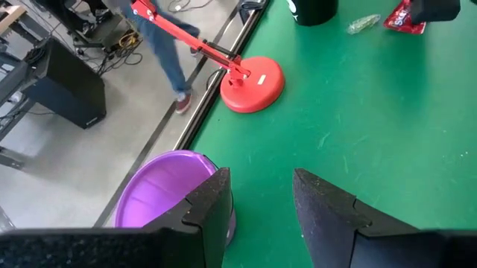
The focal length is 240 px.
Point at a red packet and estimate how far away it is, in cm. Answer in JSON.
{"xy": [398, 22], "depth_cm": 47.0}
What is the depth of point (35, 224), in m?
1.86
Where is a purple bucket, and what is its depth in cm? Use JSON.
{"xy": [158, 187], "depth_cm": 39.2}
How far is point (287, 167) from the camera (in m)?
0.43
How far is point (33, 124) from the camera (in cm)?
263.9
